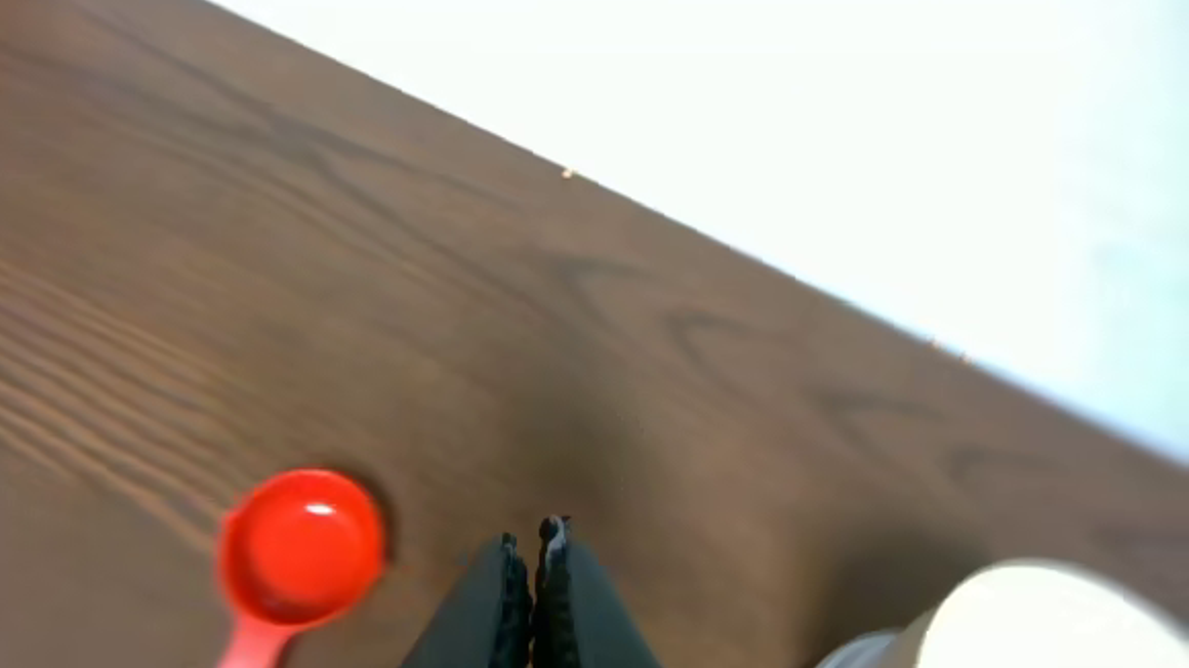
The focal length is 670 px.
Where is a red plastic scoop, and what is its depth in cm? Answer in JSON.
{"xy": [302, 546], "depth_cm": 29.1}
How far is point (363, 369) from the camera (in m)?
0.36
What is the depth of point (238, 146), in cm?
43.3
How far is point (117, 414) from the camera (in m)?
0.31
